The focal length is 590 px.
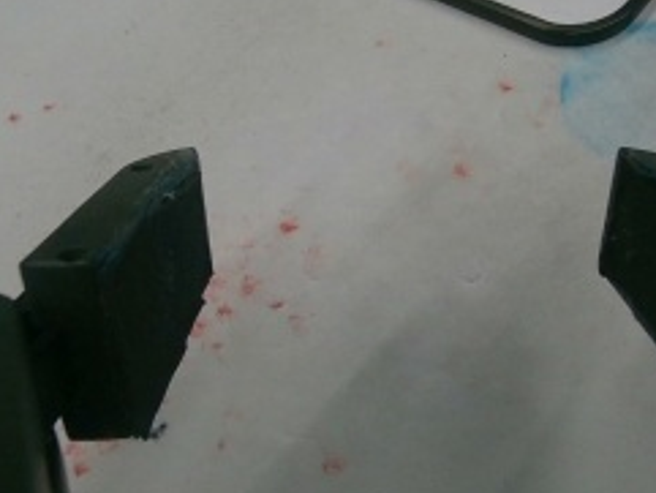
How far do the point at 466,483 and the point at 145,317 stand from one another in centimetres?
6.8

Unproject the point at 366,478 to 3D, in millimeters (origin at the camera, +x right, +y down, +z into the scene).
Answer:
(8, 46, 118)

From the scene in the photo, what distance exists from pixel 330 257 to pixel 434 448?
5.0 cm

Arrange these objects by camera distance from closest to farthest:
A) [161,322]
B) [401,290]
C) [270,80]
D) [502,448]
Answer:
[161,322], [502,448], [401,290], [270,80]

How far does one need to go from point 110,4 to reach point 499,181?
0.160m

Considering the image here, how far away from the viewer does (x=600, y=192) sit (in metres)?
0.133

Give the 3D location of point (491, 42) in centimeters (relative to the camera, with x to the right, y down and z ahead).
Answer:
(4.7, -5.8, 16.3)

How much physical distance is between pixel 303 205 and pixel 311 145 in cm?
1.9

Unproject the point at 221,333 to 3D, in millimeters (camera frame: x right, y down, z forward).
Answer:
(-24, 20, 141)

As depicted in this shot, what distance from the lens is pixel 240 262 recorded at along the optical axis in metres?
0.149

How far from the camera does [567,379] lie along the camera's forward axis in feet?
0.380

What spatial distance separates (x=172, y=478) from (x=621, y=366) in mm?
95

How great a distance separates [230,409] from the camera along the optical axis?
132 millimetres

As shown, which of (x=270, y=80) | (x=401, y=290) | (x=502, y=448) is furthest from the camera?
(x=270, y=80)

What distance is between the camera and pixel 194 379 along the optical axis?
137 mm

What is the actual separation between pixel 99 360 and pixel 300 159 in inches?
3.61

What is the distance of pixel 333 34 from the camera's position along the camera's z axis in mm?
181

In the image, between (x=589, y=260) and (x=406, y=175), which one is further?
(x=406, y=175)

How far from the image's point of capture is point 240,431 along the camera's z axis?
0.129 metres

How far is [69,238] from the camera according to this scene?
82 mm

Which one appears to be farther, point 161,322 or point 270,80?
point 270,80

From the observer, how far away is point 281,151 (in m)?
0.163

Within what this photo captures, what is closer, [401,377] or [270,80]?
[401,377]
